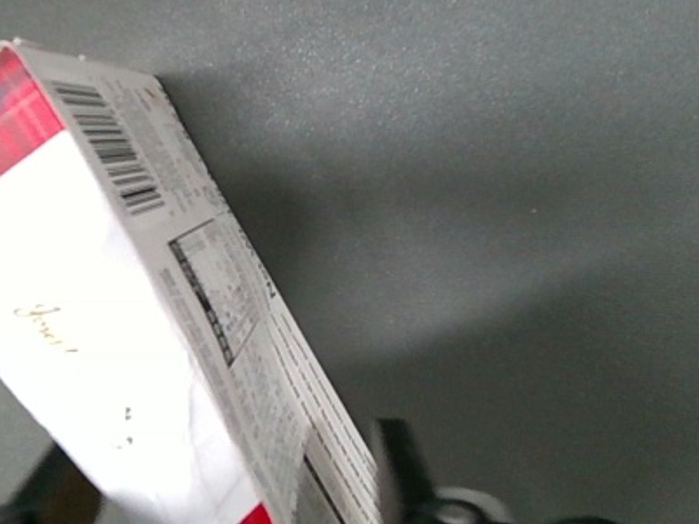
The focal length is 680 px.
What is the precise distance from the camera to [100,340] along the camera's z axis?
108mm

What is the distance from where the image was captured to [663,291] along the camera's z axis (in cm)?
19.2

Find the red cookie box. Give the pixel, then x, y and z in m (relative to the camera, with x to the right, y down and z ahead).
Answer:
(121, 319), at (-0.037, 0.009, 0.108)

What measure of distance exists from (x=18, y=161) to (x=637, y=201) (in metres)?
0.15

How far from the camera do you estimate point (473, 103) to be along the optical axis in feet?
0.61

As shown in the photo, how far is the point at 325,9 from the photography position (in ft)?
0.60

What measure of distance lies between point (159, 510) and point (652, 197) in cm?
14.7

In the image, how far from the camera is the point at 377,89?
7.38 inches

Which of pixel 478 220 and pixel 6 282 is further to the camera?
pixel 478 220

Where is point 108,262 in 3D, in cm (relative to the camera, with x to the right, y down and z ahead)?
(-3.9, 0.0, 10.6)

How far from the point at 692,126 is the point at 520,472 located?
108 mm

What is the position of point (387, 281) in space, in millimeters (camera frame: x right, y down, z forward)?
(11, 5, 199)

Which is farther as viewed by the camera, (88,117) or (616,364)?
(616,364)

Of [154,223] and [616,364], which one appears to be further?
[616,364]

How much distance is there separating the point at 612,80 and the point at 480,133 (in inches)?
1.41

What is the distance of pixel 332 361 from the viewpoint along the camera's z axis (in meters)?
0.21

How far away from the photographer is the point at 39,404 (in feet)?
0.36

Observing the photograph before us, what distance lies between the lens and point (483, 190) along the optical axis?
0.19m
